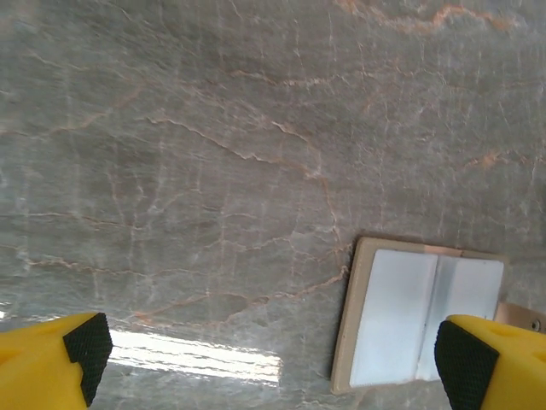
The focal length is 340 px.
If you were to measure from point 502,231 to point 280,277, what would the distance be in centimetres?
20.6

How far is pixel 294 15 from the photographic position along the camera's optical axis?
0.184 meters

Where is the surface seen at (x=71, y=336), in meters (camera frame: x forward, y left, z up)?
(0.078, 0.046, -0.031)

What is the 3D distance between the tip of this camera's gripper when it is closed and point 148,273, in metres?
0.098

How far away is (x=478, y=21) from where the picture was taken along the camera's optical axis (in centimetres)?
23.9

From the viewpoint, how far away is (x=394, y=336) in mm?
230

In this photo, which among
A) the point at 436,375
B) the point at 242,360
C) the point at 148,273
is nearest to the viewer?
the point at 148,273

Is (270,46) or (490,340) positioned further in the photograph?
(270,46)

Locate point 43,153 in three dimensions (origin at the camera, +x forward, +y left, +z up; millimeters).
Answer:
(145, 99, 23)

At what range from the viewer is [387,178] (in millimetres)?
223

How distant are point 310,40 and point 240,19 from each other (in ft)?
0.137

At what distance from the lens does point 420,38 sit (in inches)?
8.65

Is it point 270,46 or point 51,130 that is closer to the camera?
point 51,130

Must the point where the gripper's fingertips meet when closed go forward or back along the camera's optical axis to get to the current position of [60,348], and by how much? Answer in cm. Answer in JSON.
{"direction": "back", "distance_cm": 2.0}

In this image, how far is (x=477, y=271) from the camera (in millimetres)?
254

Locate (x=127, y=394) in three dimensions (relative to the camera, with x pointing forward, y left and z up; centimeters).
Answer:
(17.2, 7.3, -9.7)

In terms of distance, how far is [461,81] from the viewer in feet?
0.787

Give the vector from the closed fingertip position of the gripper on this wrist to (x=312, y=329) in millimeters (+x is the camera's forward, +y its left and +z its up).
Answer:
(120, -27, -44)

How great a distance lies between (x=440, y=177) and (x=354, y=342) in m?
0.132

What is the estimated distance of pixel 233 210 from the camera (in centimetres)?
18.3

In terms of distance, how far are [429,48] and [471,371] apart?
0.701 ft

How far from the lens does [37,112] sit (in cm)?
14.3

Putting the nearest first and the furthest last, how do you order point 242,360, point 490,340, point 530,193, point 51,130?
point 490,340
point 51,130
point 242,360
point 530,193

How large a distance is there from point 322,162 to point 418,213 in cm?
8.8

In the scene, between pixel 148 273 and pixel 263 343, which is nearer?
pixel 148 273

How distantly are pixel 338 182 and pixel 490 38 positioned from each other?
168 mm

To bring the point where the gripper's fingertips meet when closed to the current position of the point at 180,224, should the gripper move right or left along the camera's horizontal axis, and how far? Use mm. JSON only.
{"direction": "left", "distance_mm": 47}
